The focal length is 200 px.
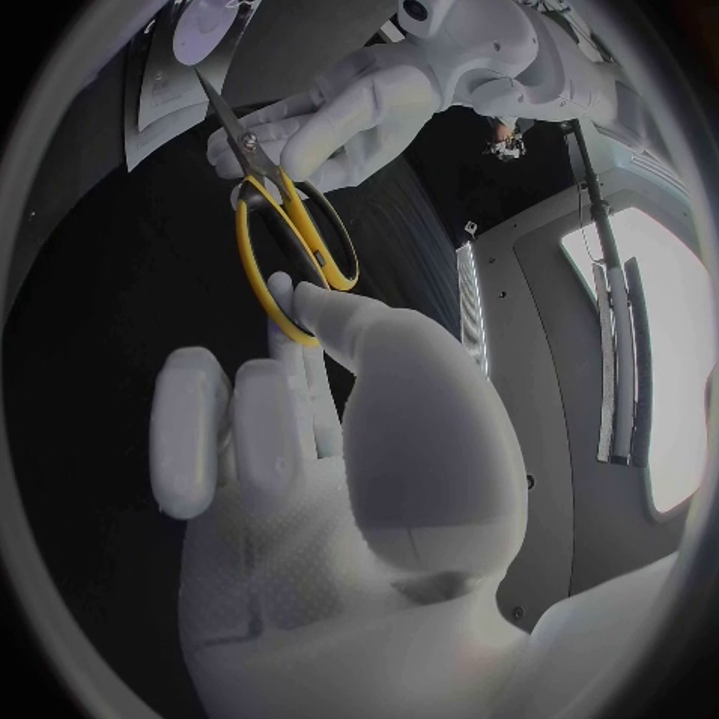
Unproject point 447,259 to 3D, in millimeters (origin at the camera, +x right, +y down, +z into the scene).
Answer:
(988, -893, 2052)

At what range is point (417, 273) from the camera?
132.0cm

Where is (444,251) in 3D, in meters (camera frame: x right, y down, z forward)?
(0.944, -0.950, 2.022)

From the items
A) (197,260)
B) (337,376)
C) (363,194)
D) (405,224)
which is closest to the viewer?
(197,260)

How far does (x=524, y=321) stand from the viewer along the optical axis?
137.3 centimetres

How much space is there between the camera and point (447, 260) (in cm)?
201.4

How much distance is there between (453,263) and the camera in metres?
2.22

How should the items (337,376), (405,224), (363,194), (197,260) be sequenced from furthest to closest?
(405,224) → (363,194) → (337,376) → (197,260)

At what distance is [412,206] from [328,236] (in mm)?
1285

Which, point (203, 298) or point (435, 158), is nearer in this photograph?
point (203, 298)

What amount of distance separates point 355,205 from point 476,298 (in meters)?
1.54

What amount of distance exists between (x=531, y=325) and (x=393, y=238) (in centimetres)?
126.0

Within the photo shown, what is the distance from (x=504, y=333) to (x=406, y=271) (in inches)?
40.01

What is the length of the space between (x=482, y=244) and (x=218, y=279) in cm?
286.1

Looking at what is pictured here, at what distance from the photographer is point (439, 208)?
228.8cm

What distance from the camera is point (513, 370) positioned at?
4.200 ft

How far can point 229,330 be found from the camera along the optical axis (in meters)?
0.43

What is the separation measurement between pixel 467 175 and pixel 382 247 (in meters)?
1.98

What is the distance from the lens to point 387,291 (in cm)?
98.3

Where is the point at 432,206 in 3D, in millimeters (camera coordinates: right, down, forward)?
(926, -1535, 2193)

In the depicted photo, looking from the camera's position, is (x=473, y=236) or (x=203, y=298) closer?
(x=203, y=298)

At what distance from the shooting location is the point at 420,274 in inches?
53.33

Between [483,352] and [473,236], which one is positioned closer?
[483,352]
